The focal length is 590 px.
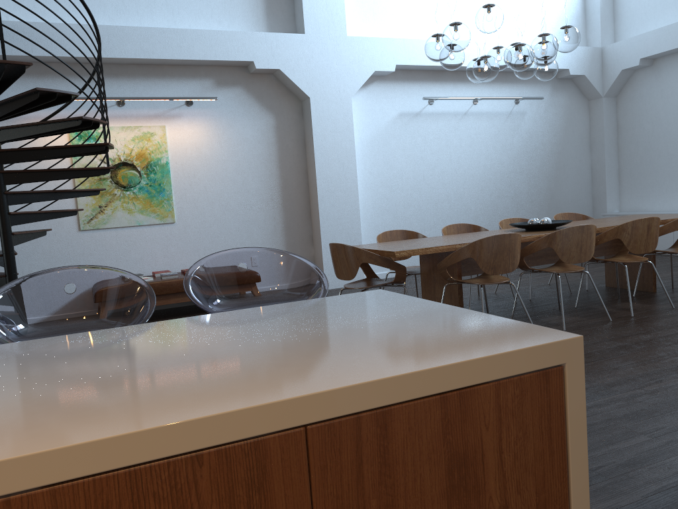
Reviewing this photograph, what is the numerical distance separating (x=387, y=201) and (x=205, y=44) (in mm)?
3251

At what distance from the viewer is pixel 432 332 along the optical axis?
1.34 metres

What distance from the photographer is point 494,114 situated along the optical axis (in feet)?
30.2

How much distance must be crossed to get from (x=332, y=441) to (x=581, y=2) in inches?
421

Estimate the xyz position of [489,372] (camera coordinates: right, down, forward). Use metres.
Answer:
(0.29, 0.23, 1.12)

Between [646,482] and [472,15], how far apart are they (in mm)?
8117

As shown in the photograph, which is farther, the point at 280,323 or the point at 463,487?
the point at 280,323

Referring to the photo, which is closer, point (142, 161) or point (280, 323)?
point (280, 323)

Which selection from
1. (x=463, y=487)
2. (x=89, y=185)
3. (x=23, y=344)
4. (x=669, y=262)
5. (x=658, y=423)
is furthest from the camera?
(x=669, y=262)

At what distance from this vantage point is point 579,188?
1001 centimetres

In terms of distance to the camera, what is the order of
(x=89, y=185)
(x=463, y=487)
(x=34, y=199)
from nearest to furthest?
(x=463, y=487) < (x=34, y=199) < (x=89, y=185)

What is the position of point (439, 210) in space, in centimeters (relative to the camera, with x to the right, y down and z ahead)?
(153, -67, 891)

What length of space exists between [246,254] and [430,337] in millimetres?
1233

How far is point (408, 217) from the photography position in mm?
8696

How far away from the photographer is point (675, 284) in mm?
6351

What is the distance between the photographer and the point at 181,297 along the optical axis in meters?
6.59

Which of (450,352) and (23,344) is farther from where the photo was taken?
(23,344)

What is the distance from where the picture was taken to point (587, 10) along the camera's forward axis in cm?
982

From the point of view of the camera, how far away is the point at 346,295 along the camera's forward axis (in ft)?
6.37

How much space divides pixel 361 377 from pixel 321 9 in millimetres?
7461

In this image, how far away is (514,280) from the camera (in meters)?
7.46

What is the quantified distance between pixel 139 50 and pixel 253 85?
1489 millimetres

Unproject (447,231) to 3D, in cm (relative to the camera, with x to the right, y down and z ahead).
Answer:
(116, -25, 630)
